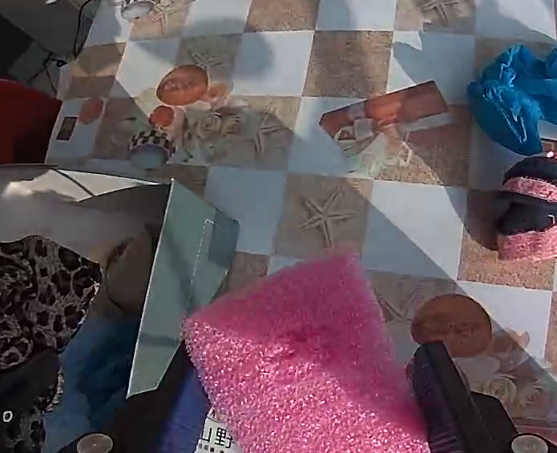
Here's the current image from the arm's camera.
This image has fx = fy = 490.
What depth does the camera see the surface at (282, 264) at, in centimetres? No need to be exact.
36 cm.
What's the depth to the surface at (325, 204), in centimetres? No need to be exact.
36 cm.
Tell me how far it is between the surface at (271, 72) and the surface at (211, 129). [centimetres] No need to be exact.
7 cm.
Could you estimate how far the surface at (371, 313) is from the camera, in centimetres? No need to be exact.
11 cm.
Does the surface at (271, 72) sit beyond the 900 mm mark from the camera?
No.
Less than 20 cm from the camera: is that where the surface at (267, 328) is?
Yes.
